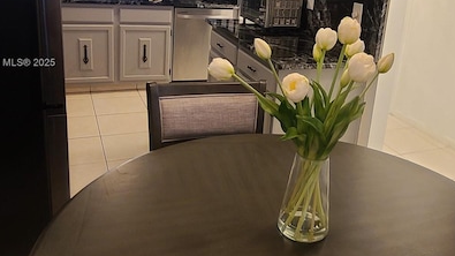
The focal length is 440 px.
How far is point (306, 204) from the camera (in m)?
1.06
